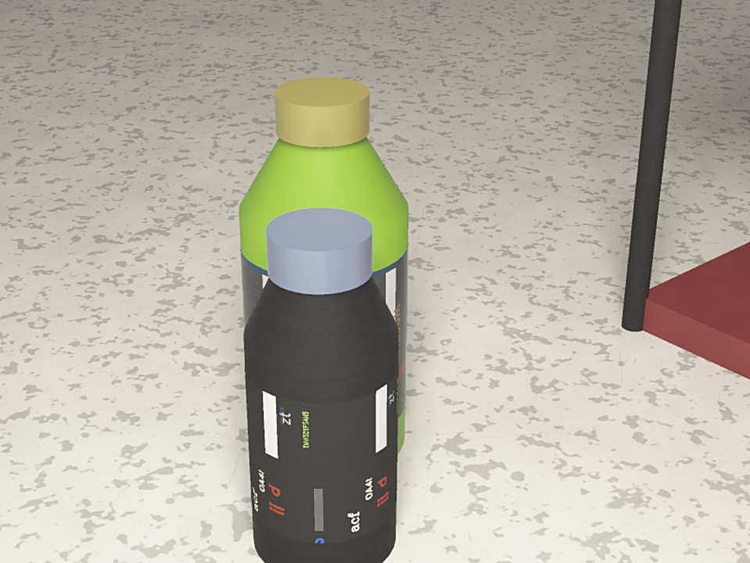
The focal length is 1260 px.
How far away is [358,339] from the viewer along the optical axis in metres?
0.350

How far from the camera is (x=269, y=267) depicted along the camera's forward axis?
1.158 ft

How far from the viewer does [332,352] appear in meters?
0.348

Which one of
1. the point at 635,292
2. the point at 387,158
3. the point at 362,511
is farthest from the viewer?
the point at 387,158

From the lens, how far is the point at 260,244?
1.301ft

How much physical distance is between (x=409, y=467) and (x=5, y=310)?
0.672ft

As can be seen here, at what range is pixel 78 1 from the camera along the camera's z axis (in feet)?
3.315

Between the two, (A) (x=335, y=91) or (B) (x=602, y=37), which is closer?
(A) (x=335, y=91)

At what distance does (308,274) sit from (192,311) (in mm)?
203

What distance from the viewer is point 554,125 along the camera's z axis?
750mm

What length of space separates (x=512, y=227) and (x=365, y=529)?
270 mm

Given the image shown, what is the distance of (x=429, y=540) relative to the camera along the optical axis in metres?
0.399

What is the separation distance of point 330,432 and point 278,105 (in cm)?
10.4

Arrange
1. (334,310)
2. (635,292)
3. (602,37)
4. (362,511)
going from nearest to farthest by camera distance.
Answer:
(334,310) < (362,511) < (635,292) < (602,37)

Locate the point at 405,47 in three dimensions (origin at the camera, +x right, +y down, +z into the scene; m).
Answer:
(0.021, -0.167, 0.897)

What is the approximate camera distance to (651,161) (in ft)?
1.602

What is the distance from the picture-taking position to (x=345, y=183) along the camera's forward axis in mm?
390

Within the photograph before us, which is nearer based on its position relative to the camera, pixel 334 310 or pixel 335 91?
pixel 334 310

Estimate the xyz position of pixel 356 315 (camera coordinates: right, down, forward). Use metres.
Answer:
(-0.005, 0.009, 0.350)

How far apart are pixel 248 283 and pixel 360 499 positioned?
0.084 m

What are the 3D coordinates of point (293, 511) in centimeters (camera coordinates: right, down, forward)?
(-2.4, 6.8, 37.0)

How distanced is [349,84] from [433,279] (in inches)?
7.01

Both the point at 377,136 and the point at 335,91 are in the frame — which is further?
the point at 377,136
